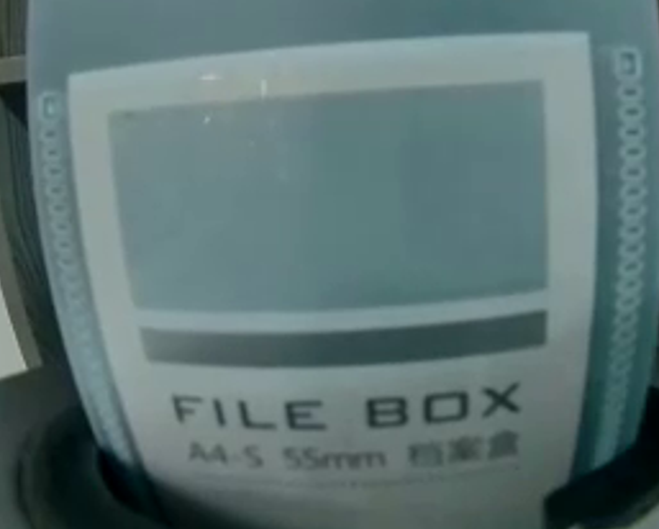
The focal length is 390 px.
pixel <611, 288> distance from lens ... 5 centimeters.
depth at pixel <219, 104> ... 4 centimeters.
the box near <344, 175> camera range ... 4 centimeters.
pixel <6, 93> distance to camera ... 14 centimeters.
